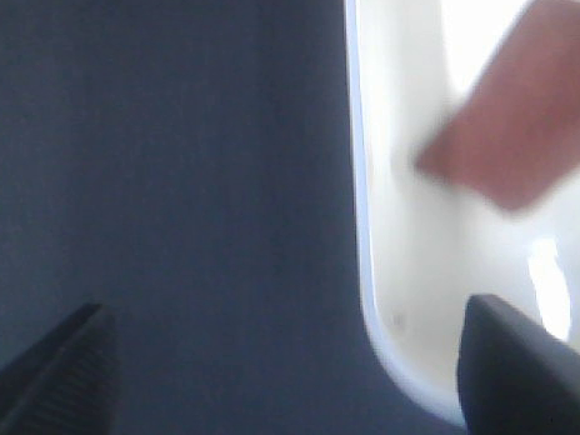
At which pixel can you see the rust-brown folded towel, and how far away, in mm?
(539, 100), 438 mm

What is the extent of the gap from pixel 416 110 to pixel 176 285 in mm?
228

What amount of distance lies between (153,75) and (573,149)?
32.7 centimetres

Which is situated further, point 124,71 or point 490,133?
point 124,71

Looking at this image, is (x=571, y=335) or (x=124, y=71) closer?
(x=571, y=335)

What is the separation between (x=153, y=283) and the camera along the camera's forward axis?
1.591 feet

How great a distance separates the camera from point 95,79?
520mm

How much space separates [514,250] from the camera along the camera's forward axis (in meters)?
0.453

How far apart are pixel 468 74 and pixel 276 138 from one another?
155mm

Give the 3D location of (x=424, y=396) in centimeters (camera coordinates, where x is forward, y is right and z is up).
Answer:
(25.1, 5.2, -7.0)

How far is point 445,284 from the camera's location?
1.493ft

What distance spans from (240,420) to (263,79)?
0.858 ft

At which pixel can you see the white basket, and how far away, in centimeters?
[383,218], 46.7 centimeters

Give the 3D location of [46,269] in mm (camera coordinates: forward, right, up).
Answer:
(497, -192, -41)

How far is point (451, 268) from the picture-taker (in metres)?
0.456

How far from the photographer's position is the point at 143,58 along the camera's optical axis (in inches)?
20.38

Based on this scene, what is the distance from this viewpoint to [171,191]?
19.50 inches

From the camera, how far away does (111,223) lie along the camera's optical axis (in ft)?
1.631
